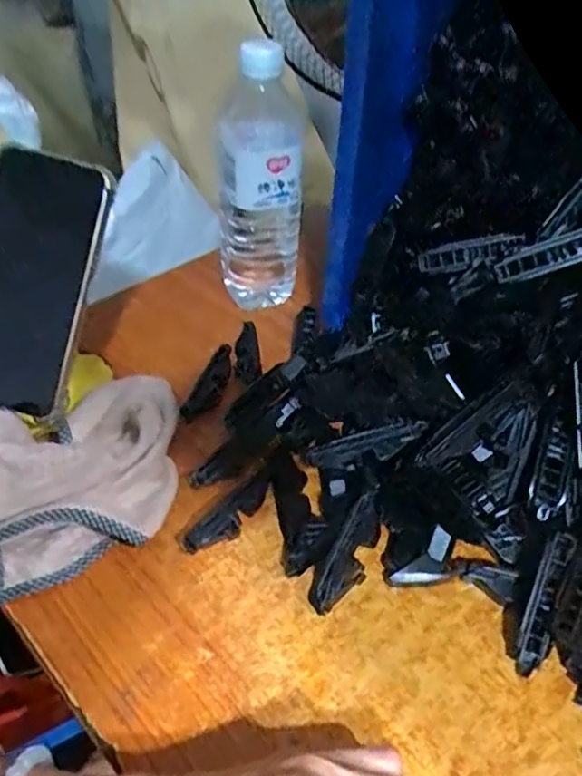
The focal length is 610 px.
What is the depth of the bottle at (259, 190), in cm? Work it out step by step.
Endpoints: (259, 38), (259, 309)
Real size ~ 22.6 cm
Size in the image = 309 - 38 = 271 px
Depth = focal length * real size / size in the image = 610 * 22.6 / 271 = 50.9 cm
